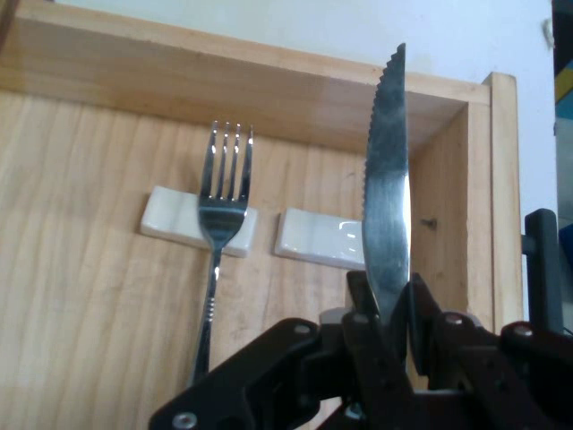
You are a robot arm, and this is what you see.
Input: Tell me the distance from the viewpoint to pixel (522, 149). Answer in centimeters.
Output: 46.4 centimeters.
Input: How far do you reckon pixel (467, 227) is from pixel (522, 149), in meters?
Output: 0.190 meters.
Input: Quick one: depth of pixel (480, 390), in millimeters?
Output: 102 millimeters.
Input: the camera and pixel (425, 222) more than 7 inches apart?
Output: Yes.
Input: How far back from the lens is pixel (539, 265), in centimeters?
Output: 36.4 centimeters.
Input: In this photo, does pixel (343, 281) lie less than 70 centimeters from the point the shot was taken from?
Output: Yes.
